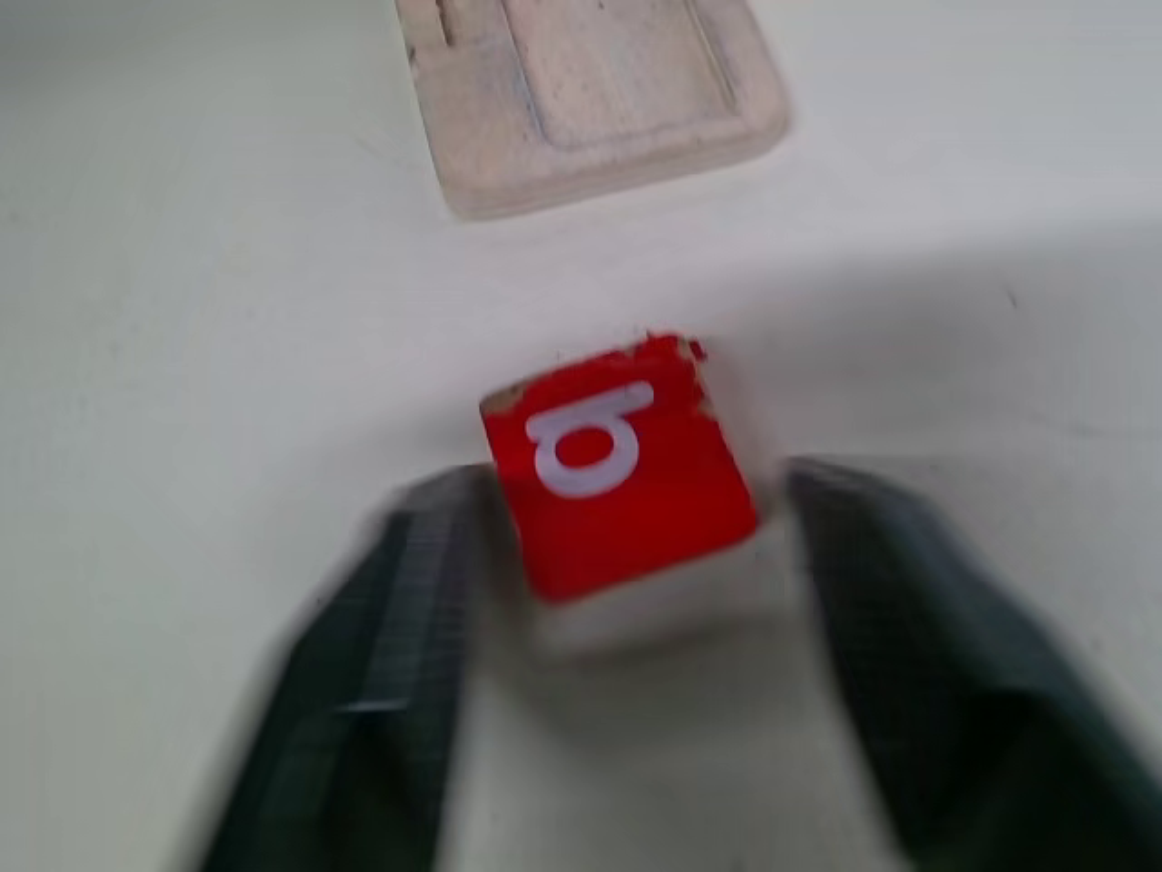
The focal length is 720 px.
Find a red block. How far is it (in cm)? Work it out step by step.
Position in the image: (623, 485)
Edges: (509, 502), (719, 432)
Size in the image = sqrt((719 - 509)^2 + (502 - 432)^2) = 221 px
Physical size ≈ 3.2 cm
Distance = focal length * physical size / size in the image = 720 * 3.2 / 221 = 10.4 cm
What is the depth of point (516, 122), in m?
0.122
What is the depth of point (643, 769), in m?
0.086
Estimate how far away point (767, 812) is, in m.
0.080
